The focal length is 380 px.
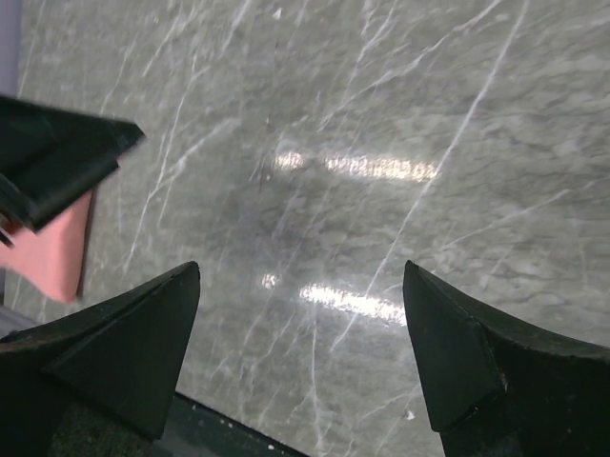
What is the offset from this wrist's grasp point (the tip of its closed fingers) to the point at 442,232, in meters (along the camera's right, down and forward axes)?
(0.107, -0.014, 0.142)

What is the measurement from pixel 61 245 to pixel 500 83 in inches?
20.82

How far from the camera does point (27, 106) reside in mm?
202

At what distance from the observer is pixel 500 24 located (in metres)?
0.271

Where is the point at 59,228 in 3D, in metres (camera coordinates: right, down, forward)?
(-0.329, 0.003, 0.482)

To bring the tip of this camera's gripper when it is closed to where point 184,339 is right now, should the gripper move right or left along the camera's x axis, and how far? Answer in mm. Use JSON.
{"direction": "left", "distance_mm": 40}

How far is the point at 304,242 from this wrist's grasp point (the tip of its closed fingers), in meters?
0.200

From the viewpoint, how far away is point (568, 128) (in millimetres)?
252

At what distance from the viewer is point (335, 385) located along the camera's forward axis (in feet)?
1.101

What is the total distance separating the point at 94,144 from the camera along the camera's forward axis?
219mm

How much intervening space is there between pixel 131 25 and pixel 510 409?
558 millimetres

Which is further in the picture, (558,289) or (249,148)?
(249,148)

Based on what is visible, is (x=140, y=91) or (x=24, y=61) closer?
(x=140, y=91)

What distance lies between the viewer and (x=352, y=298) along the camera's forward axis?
0.327m

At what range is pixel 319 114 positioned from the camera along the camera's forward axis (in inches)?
13.44

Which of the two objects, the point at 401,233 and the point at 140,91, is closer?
the point at 401,233

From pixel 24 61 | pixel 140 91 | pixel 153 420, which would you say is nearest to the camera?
pixel 153 420

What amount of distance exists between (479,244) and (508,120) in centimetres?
9.2

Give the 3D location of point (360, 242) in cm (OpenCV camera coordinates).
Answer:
(4.1, 1.4, 32.3)

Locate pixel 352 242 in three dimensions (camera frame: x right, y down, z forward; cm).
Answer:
(3.4, 1.4, 32.7)

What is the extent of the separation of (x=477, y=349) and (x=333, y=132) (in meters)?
0.278

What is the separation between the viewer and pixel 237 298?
387 millimetres

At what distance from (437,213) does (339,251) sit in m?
0.090

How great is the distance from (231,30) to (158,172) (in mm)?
179

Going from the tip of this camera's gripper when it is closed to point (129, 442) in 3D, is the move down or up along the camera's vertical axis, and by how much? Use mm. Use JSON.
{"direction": "down", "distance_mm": 36}

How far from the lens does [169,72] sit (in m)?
0.433

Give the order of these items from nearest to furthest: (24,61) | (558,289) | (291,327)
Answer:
(558,289) → (291,327) → (24,61)
